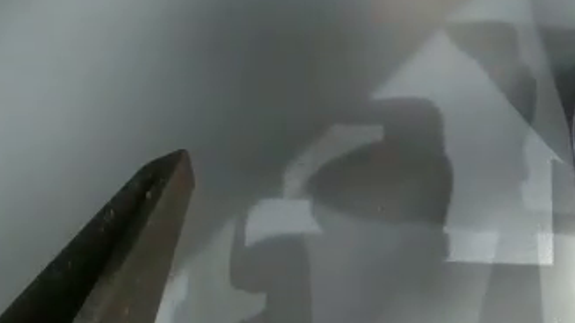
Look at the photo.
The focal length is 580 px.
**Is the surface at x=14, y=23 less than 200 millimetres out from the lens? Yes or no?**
no

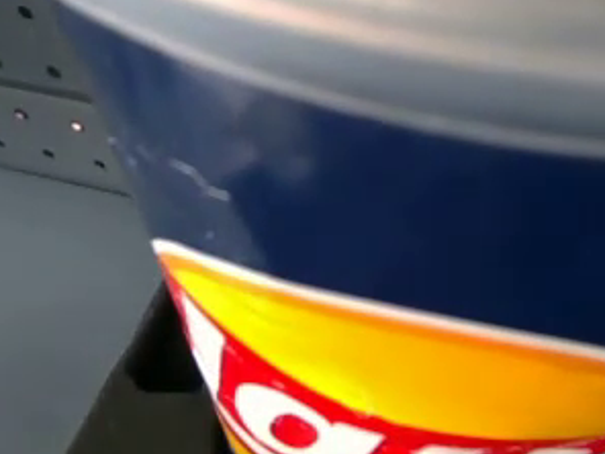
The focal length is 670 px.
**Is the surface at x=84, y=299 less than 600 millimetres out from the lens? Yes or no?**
yes

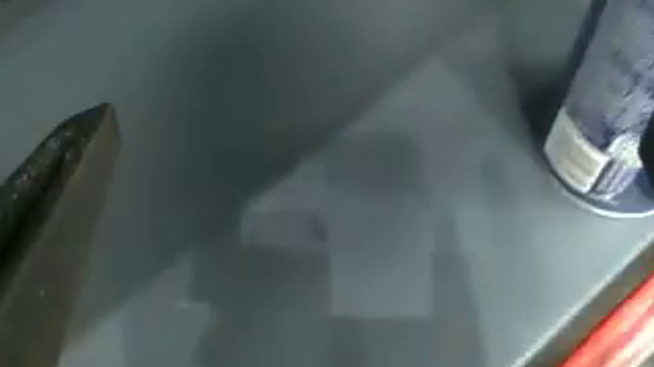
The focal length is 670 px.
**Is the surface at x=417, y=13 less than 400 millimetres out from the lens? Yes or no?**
yes

